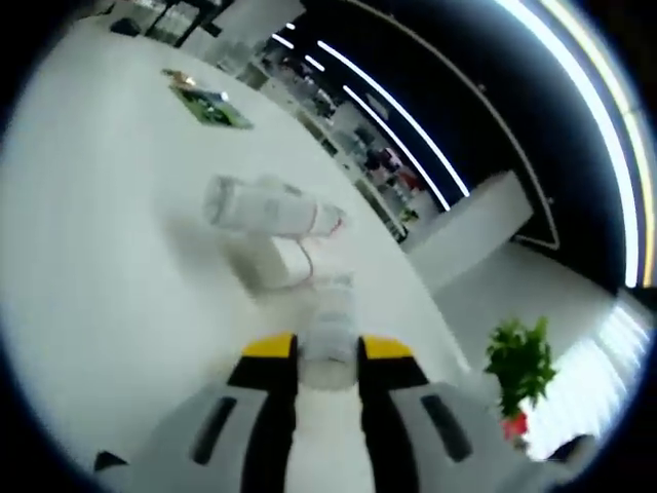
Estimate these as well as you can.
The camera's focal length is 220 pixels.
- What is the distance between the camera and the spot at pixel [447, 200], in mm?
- 4767mm
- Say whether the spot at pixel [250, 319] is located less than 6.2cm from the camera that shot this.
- No
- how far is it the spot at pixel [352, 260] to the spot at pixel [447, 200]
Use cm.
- 544.0cm
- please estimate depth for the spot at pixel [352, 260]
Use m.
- 0.362m
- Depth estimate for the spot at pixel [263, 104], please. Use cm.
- 61.5cm
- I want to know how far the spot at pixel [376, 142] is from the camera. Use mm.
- 5213mm
